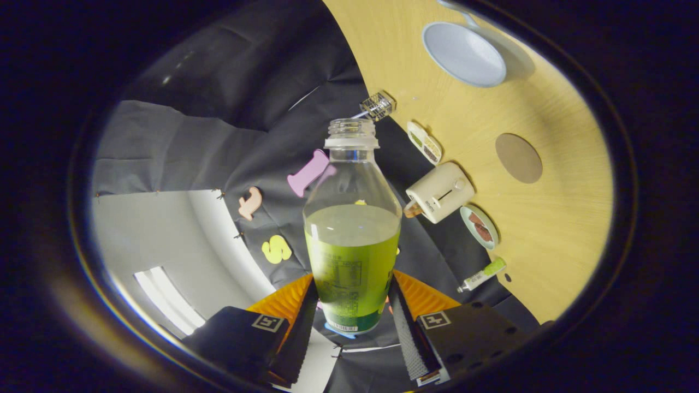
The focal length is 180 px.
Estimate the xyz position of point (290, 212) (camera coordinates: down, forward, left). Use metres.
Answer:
(0.076, 0.919, 0.348)

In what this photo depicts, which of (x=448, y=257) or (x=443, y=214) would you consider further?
(x=448, y=257)

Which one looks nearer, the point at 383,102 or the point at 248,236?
the point at 383,102

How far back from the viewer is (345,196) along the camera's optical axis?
0.288 feet

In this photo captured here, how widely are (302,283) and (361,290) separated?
1.75 inches

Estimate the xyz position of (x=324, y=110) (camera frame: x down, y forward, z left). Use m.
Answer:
(-0.533, 0.794, 0.155)

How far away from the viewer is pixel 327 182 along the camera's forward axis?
0.09 metres

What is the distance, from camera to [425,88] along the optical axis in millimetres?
310

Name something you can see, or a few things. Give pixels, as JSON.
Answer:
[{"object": "cup", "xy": [464, 53]}, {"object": "coaster", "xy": [519, 158]}, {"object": "table", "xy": [551, 229]}]

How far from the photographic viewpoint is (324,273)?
93 millimetres

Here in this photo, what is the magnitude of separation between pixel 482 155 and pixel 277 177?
0.95 m

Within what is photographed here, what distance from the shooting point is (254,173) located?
970mm

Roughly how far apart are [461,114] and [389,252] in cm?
37.3

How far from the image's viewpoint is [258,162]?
948mm

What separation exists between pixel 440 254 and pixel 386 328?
26.99 inches

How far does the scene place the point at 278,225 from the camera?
95.1cm

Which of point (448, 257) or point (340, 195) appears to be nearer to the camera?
point (340, 195)

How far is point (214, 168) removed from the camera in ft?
2.76
